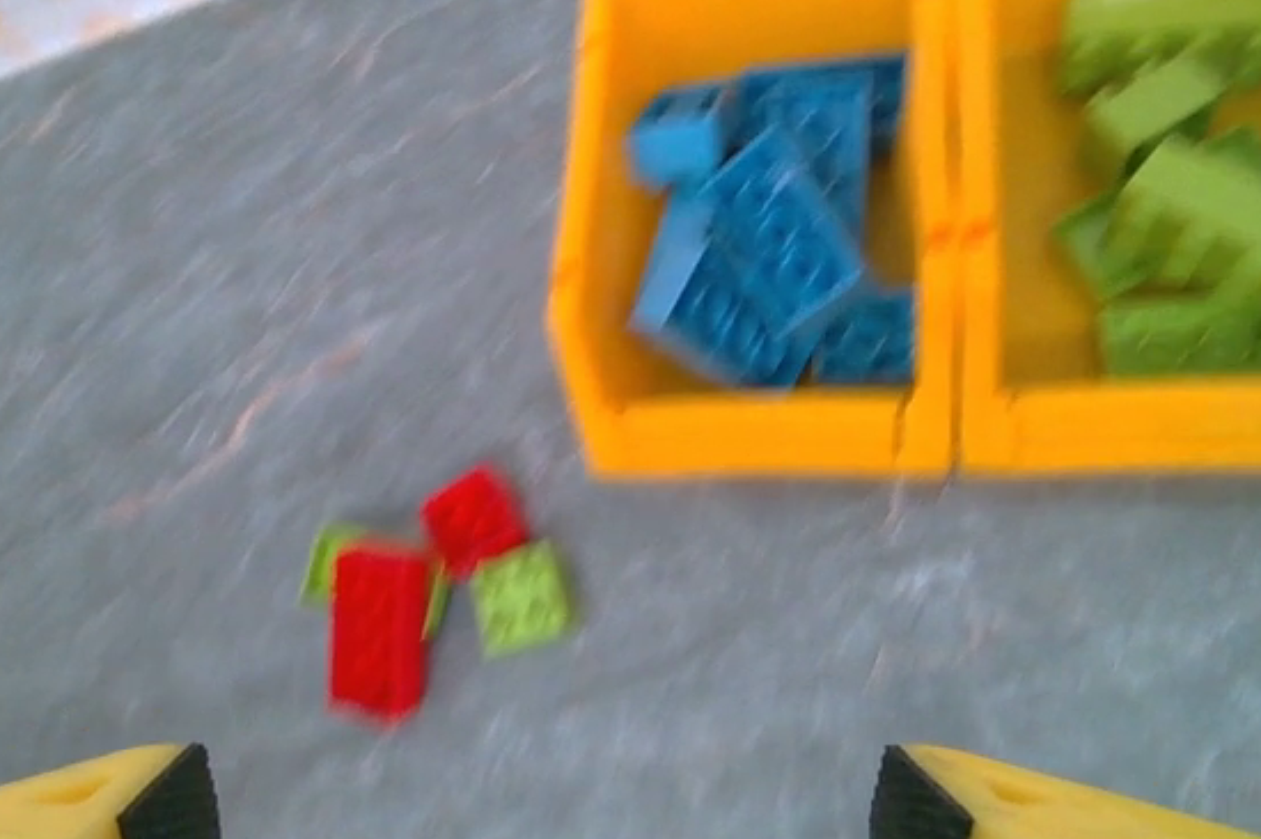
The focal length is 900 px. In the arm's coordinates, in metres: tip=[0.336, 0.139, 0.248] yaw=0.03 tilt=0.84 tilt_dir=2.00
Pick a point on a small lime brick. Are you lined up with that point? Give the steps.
Small lime brick: at (521, 604)
Spot straight below the gripper: (821, 747)
Error right in the picture ≈ -0.101 m
Error up in the picture ≈ 0.051 m
Picture right, in the arm's axes = (cos(yaw), sin(yaw)) = (cos(0.03), sin(0.03)) = (1.000, 0.030)
Picture up, in the arm's axes = (-sin(yaw), cos(yaw)) = (-0.030, 1.000)
Move = error right · picture right + error up · picture up = -0.101 · (1.000, 0.030) + 0.051 · (-0.030, 1.000) = (-0.103, 0.048) m
Target = tip + move = (0.336, 0.139) + (-0.103, 0.048) = (0.233, 0.187) m
Length of the move = √((-0.103)² + 0.048²) = 0.114 m
Lined up (within 0.02 m)? 0.114 ≥ 0.02, so no
